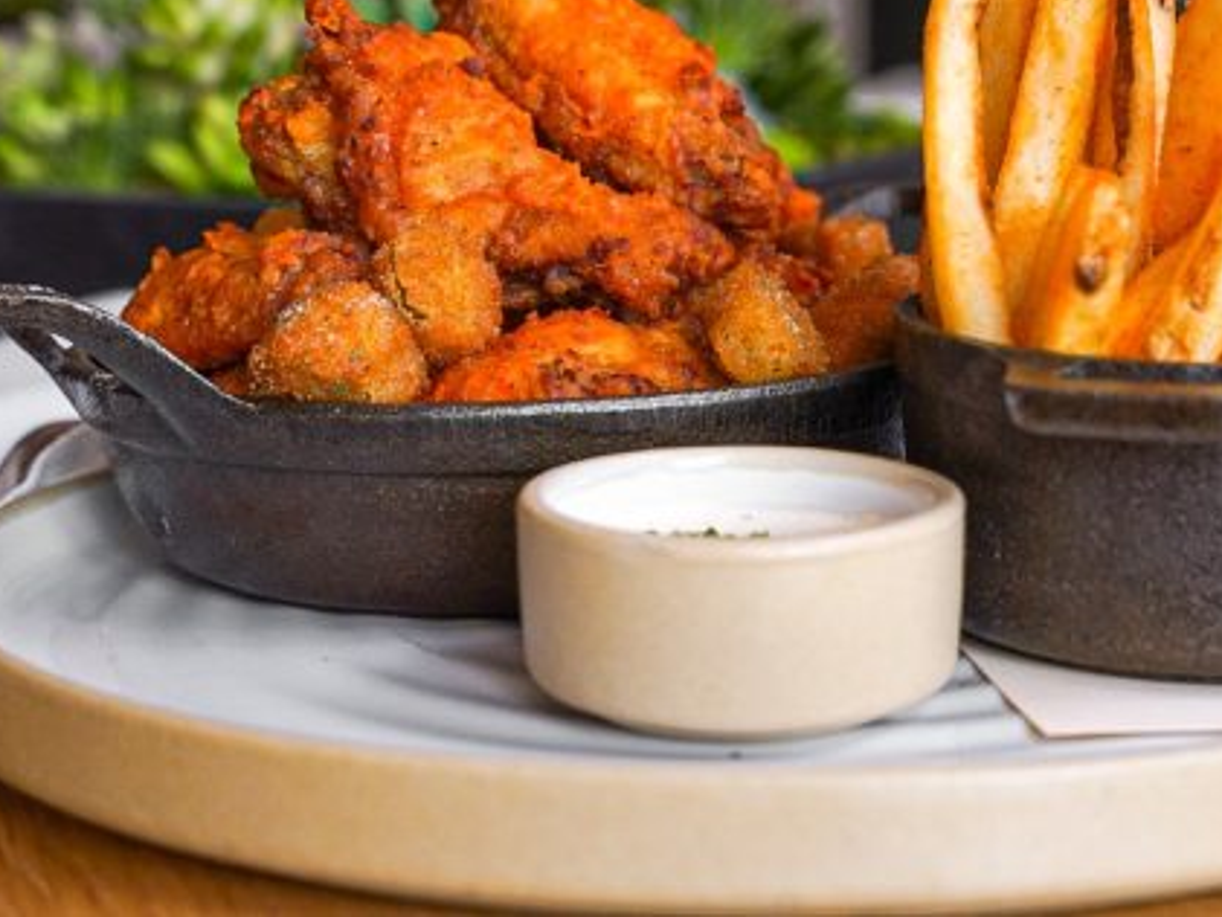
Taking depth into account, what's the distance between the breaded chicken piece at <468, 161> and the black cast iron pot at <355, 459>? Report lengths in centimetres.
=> Best guess: 7.5 cm.
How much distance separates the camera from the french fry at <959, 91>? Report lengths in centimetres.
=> I'd estimate 54.9 cm.
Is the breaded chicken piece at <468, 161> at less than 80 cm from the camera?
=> yes
